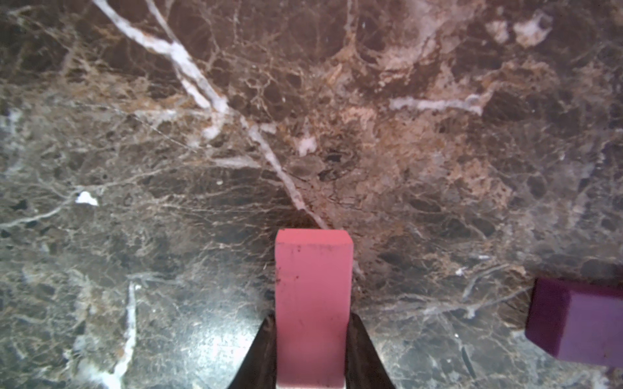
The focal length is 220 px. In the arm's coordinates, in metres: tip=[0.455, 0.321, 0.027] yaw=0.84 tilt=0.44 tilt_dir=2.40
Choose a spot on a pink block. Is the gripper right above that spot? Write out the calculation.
Pink block: at (312, 253)
Going straight down, the gripper lands at: (310, 324)
Gap right in the picture ≈ 0.000 m
Gap up in the picture ≈ 0.033 m
Picture right, in the arm's axes = (cos(yaw), sin(yaw)) = (cos(0.84), sin(0.84)) = (0.667, 0.745)
Picture up, in the arm's axes = (-sin(yaw), cos(yaw)) = (-0.745, 0.667)
Move = gap right × picture right + gap up × picture up = 0.000 × (0.667, 0.745) + 0.033 × (-0.745, 0.667) = (-0.025, 0.022) m
New position = tip + move = (0.455, 0.321) + (-0.025, 0.022) = (0.430, 0.343) m
Distance to move = √((-0.025)² + 0.022²) = 0.033 m
Lined up (within 0.02 m)? 0.033 ≥ 0.02, so no
